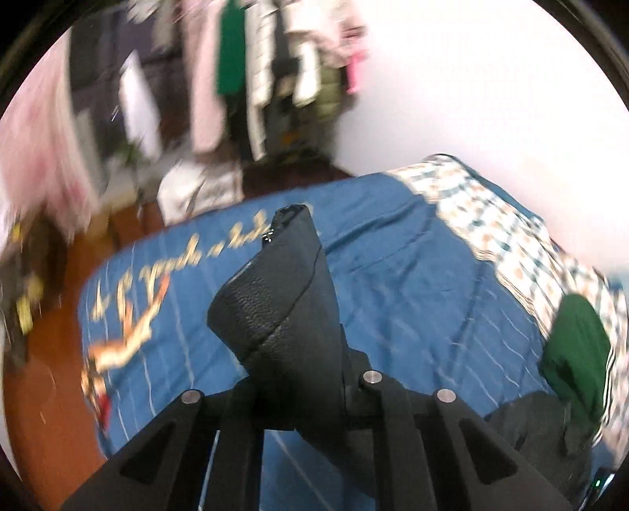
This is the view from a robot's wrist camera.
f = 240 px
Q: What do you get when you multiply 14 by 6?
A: Multiplying 14 by 6 gives 84.
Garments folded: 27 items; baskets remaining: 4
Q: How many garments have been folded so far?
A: 27 items
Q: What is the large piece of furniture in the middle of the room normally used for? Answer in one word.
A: Sleeping
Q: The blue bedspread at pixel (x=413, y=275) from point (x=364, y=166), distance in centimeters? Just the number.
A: 116.7
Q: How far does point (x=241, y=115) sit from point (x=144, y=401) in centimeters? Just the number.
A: 124.2
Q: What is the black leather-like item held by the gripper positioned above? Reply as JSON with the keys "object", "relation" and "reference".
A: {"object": "black leather-like item", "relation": "above", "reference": "bed"}
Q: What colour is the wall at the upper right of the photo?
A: White
